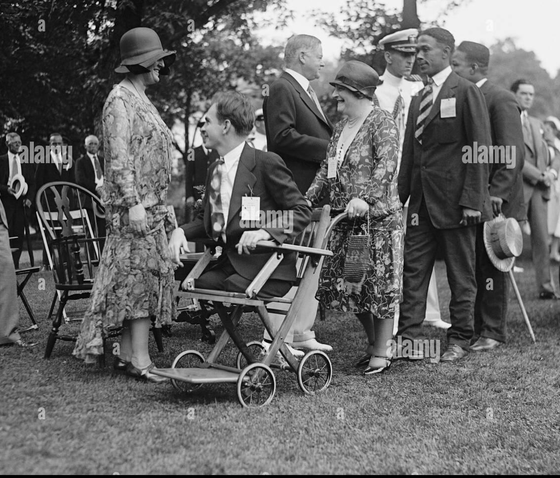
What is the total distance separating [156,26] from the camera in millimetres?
10596

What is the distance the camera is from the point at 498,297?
6.11 metres

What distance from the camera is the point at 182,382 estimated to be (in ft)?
14.9

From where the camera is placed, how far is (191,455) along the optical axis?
131 inches

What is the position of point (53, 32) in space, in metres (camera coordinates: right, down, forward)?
(-2.90, -2.64, 9.63)

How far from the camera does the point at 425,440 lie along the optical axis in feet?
12.3

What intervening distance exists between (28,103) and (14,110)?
218 millimetres

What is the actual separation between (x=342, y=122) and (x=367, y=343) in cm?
198

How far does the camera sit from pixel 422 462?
135 inches

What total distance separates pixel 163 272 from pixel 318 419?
1418mm

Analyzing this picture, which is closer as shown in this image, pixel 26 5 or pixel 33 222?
pixel 26 5

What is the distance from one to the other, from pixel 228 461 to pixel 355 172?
2.39 m

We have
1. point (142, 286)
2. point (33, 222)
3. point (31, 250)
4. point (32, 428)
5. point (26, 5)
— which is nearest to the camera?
point (32, 428)

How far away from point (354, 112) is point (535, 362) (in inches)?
90.7

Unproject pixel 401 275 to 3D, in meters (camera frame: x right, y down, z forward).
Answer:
(0.83, 0.25, 5.17)

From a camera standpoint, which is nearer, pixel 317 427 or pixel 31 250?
pixel 317 427

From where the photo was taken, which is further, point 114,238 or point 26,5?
point 26,5

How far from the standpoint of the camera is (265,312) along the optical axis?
4270mm

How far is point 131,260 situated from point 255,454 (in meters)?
1.69

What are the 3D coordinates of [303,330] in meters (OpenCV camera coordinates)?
(0.19, 0.71, 5.93)

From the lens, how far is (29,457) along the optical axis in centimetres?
316

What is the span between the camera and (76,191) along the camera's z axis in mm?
5814

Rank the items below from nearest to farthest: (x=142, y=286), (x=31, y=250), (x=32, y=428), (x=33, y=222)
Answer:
(x=32, y=428) < (x=142, y=286) < (x=31, y=250) < (x=33, y=222)
